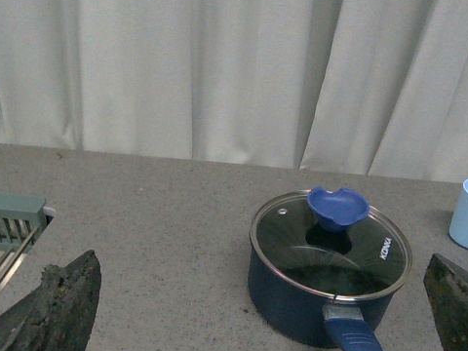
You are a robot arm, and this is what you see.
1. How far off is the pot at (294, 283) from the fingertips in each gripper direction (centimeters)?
Right: 5.7 centimeters, down: 18.8 centimeters and forward: 19.6 centimeters.
